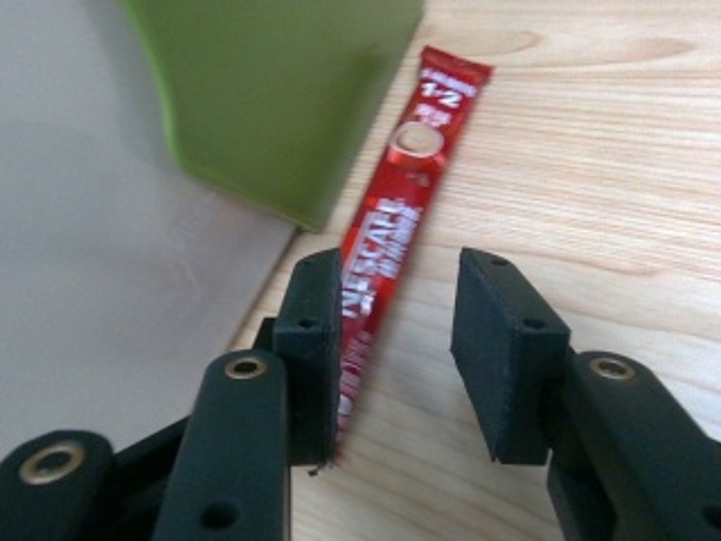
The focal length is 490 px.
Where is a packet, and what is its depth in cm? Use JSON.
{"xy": [406, 176], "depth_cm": 14.9}
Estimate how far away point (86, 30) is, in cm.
7.3
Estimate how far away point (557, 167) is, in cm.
15.3
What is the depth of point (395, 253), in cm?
13.7
